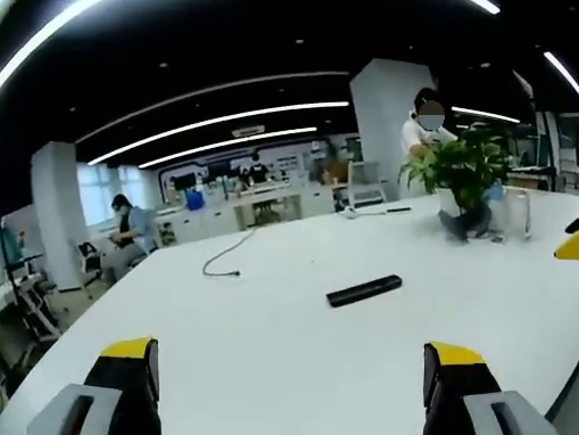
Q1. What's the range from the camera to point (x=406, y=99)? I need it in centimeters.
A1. 270.9 cm.

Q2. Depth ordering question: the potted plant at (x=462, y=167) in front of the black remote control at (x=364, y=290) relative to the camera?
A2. No.

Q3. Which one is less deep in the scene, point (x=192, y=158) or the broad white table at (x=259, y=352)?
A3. The broad white table at (x=259, y=352).

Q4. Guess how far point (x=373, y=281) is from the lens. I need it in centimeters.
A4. 43.6 cm.

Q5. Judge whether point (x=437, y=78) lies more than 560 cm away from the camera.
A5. No.

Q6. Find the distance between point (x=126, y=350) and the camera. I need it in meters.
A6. 0.076 m.

